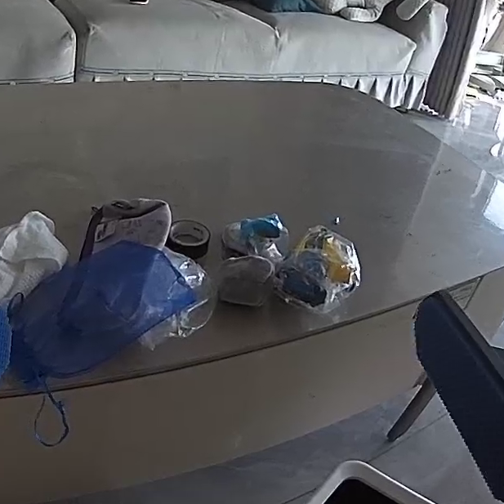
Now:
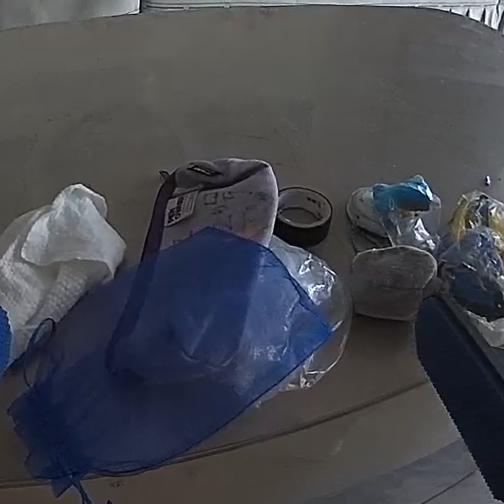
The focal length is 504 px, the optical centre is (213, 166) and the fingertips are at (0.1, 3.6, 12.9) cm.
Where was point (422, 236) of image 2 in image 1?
[275, 254]
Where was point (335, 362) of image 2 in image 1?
[203, 324]
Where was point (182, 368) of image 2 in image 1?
[105, 318]
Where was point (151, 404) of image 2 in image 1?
[84, 340]
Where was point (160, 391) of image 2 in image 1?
[90, 335]
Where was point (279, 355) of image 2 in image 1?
[165, 313]
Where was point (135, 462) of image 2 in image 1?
[77, 368]
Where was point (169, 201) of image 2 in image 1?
[98, 225]
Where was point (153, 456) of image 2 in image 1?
[88, 364]
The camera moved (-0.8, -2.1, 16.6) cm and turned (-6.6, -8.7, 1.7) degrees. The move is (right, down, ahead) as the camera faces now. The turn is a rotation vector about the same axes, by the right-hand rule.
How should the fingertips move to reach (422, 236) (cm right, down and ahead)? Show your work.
Match in image 1: (275, 254)
Lens distortion: too large to triangulate
Depth ≈ 34.6 cm
Right of the camera ≈ 15.5 cm
Down from the camera ≈ 5.2 cm
From the fingertips = (right, down, depth) − fingertips = (15.5, 5.2, 34.6) − (0.1, 3.6, 12.9) = (15.4, 1.6, 21.7) cm
Between the fingers? no
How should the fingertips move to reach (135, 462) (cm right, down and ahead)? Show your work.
Match in image 1: (77, 368)
Lens distortion: too large to triangulate
Depth ≈ 18.6 cm
Right of the camera ≈ -3.3 cm
Down from the camera ≈ 12.7 cm
From the fingertips = (right, down, depth) − fingertips = (-3.3, 12.7, 18.6) − (0.1, 3.6, 12.9) = (-3.4, 9.1, 5.7) cm
Between the fingers? no
